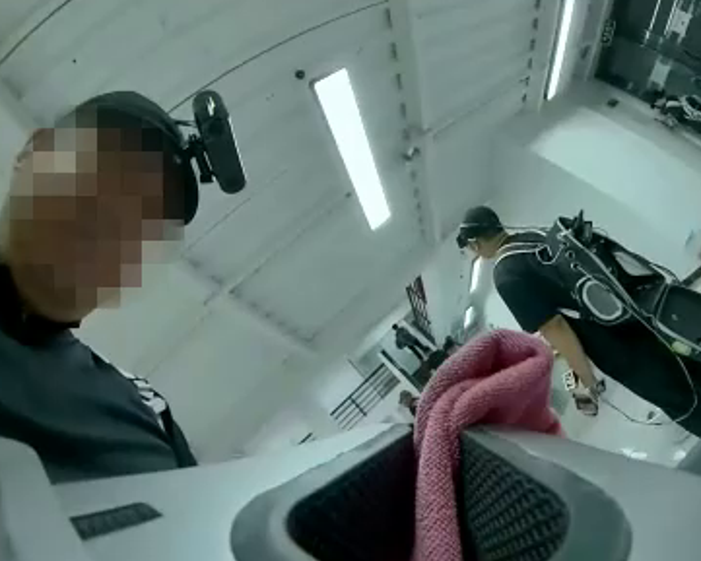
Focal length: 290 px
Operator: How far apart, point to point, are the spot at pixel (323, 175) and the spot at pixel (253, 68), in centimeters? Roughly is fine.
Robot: 94 cm.
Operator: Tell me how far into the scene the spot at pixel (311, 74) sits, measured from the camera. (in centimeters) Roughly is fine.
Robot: 168 cm.
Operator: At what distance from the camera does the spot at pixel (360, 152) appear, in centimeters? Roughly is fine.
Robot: 176 cm.
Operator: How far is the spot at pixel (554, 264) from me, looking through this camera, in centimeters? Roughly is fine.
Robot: 83 cm.
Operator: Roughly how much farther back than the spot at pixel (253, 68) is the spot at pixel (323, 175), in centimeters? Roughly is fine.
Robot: 78 cm.
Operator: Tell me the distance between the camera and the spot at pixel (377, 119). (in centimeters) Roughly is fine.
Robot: 219 cm.
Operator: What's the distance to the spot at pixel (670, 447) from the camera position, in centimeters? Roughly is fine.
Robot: 89 cm.
